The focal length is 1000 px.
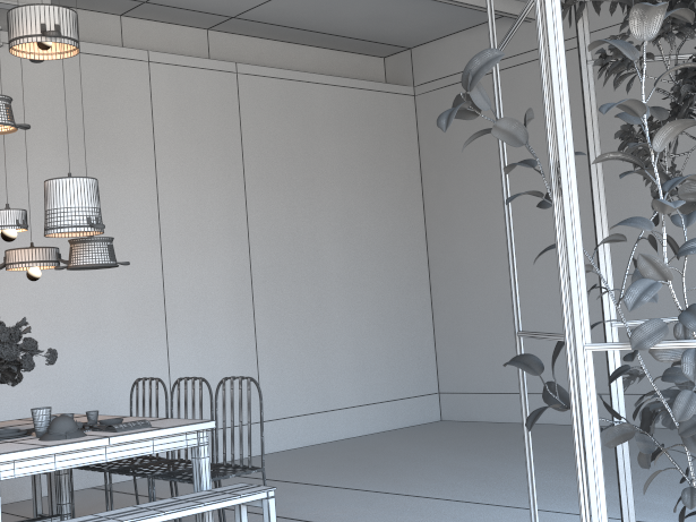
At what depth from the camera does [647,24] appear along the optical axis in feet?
8.72

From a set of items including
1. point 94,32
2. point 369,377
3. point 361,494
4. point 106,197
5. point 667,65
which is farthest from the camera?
point 369,377

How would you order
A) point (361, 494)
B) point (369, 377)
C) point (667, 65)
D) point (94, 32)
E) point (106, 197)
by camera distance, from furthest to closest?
point (369, 377)
point (94, 32)
point (106, 197)
point (361, 494)
point (667, 65)

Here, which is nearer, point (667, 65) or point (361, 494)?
point (667, 65)

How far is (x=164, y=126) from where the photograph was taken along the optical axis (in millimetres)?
9381

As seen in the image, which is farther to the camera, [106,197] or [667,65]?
[106,197]

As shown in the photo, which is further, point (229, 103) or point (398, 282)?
point (398, 282)

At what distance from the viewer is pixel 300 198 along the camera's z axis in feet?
34.1

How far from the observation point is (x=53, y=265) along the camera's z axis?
20.4ft

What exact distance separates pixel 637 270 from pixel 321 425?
25.5ft

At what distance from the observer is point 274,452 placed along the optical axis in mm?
9876

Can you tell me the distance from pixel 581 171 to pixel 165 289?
4222 mm

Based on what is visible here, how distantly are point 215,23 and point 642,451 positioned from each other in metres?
7.83

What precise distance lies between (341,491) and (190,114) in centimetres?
406

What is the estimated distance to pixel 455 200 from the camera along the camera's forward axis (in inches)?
442

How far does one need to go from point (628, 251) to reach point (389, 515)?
437cm

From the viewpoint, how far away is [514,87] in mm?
10573

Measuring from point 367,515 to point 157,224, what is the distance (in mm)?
3899

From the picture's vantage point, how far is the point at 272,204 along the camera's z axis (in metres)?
10.1

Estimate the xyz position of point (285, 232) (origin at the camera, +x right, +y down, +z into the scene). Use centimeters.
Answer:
(-63, -29, 1022)

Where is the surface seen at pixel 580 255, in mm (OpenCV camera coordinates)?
(705, -17, 3034)

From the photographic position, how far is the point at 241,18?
33.1 feet

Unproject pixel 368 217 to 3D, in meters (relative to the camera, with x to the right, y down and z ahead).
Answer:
(0.22, -0.47, 11.00)
